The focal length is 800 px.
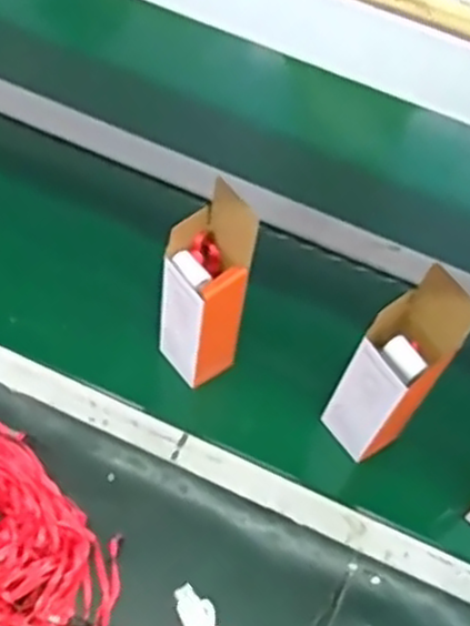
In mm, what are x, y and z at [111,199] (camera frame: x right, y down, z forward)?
(-163, -144, 1071)

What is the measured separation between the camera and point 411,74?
414 mm

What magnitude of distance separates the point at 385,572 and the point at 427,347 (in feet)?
0.766

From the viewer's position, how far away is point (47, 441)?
0.835 metres

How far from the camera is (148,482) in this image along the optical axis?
795 mm

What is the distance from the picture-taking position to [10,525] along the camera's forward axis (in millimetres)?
713

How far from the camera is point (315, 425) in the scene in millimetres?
884

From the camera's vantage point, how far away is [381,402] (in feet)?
2.539

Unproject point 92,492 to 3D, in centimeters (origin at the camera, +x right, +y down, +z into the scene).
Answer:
(-14.6, 18.5, 79.6)

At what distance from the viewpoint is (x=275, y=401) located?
0.886 metres

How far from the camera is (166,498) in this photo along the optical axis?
0.784m

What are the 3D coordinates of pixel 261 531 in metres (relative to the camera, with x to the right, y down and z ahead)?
(0.026, 0.220, 0.781)

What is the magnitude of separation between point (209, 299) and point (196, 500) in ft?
0.675

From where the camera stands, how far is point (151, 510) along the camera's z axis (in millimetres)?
781

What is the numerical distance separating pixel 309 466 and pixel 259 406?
0.090m
